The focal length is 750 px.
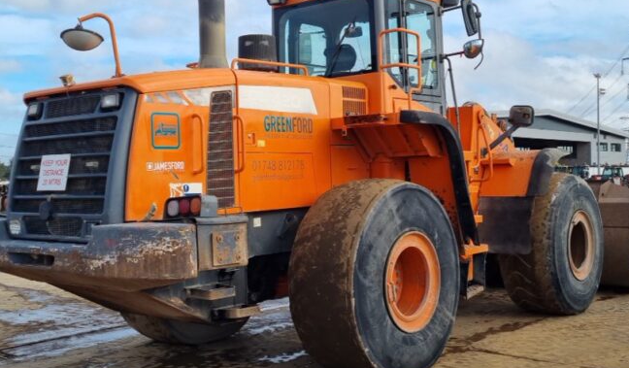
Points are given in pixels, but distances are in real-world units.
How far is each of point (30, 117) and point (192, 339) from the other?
230 cm

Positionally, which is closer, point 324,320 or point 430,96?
point 324,320

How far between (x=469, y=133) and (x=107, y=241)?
3.83m

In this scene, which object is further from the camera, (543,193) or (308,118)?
(543,193)

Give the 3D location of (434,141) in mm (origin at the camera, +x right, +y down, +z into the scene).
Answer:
(964, -344, 5994)

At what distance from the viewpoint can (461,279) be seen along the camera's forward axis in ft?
20.1

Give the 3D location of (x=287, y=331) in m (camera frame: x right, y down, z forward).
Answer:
(-0.25, 1.37, 6.95)

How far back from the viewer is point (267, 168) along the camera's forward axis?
518cm

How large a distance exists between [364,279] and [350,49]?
2.27 meters

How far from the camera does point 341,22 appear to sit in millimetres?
6270

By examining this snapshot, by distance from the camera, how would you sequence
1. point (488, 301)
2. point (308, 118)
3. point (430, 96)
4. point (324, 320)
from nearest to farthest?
point (324, 320) → point (308, 118) → point (430, 96) → point (488, 301)

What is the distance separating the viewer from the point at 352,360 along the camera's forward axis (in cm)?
472

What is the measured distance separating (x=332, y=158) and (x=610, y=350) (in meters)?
2.61

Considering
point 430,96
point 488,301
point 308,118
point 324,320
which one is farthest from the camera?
point 488,301

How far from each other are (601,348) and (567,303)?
1157 mm

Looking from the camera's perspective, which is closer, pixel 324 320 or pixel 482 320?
pixel 324 320

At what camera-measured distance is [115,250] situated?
4.25 metres

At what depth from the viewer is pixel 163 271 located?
4234 mm

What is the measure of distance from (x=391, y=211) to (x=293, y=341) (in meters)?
2.05

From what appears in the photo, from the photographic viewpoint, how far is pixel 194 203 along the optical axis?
177 inches

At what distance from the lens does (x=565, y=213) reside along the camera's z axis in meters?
7.13

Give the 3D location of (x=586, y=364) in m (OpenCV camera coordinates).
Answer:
(1.96, 1.30, 5.41)

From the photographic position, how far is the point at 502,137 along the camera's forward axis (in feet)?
23.5
